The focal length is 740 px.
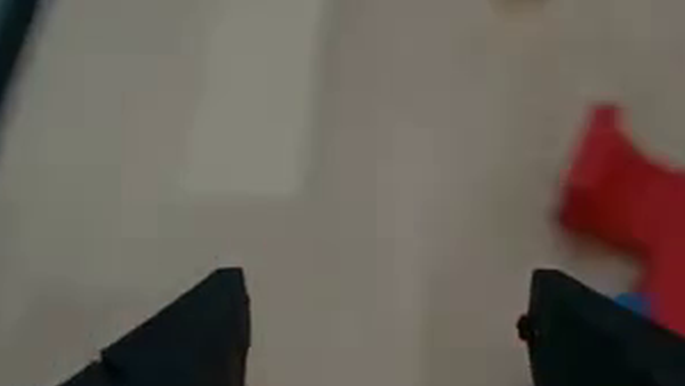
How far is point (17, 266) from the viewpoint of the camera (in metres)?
0.247

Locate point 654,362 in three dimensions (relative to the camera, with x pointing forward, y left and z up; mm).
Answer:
(76, -31, -17)

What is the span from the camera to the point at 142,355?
0.246 ft

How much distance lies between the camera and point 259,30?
28.2cm

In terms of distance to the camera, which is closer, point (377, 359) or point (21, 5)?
point (377, 359)

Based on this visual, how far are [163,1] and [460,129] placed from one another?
0.133 m

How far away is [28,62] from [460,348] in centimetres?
19.9

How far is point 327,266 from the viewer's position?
23.5 centimetres

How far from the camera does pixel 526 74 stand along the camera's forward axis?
0.260 m

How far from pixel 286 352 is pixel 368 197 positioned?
0.057 m

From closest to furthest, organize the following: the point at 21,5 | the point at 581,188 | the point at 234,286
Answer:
1. the point at 234,286
2. the point at 581,188
3. the point at 21,5

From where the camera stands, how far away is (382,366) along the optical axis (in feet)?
0.717

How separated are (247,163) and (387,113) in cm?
5.1

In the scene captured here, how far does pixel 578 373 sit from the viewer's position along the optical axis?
0.292 feet

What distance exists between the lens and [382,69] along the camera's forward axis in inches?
10.54

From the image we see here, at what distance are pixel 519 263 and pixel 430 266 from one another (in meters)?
0.027

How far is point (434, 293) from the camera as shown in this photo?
0.227 m

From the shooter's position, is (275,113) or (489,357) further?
(275,113)

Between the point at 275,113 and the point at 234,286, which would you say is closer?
the point at 234,286

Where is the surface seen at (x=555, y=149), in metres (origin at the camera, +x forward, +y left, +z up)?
(0.244, -0.069, 0.014)

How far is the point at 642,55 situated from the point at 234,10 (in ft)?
0.495

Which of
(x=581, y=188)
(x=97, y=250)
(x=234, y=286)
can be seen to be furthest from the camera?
(x=97, y=250)

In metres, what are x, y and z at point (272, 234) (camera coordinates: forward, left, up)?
(0.242, 0.023, -0.013)
